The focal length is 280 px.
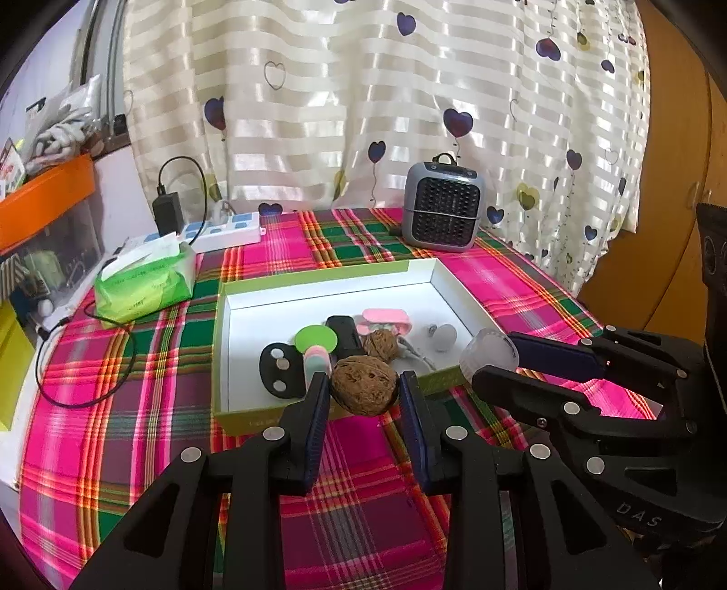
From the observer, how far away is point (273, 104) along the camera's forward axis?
0.34 m

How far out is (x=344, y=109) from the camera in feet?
1.32

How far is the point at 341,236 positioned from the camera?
43.2cm

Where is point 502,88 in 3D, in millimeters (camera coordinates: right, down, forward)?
(278, -438, 376)

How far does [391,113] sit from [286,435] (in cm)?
51.3

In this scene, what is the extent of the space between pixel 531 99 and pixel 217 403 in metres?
0.77

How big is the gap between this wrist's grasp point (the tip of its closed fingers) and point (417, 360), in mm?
122

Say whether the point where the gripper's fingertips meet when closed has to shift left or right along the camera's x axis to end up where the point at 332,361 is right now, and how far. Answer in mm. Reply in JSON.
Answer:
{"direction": "left", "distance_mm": 24}

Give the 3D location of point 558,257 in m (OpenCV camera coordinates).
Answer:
(0.678, -0.178, 0.792)

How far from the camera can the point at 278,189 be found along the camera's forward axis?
1.508ft

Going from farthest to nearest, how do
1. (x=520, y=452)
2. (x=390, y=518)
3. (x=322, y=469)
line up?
1. (x=322, y=469)
2. (x=390, y=518)
3. (x=520, y=452)

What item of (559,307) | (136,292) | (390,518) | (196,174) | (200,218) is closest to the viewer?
(390,518)

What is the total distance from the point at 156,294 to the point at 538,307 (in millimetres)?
471

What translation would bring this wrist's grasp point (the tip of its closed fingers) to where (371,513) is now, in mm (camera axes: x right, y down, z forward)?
(6, 95, 11)

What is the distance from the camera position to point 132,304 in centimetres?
23.8

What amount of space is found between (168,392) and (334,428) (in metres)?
0.15

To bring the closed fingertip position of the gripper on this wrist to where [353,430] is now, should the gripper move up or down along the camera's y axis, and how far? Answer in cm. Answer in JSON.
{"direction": "down", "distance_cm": 5.4}

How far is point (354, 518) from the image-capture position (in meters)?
0.14

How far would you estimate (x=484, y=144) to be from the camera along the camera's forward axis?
0.48 meters

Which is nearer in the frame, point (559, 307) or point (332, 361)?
point (332, 361)

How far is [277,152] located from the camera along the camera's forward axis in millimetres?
406

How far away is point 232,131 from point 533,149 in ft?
2.16

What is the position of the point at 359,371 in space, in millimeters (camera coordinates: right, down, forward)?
(-2, 26, 113)

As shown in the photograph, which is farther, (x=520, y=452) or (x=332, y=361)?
(x=332, y=361)

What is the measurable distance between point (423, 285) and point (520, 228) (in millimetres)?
523

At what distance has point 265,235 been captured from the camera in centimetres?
42.4

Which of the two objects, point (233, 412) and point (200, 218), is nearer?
point (233, 412)
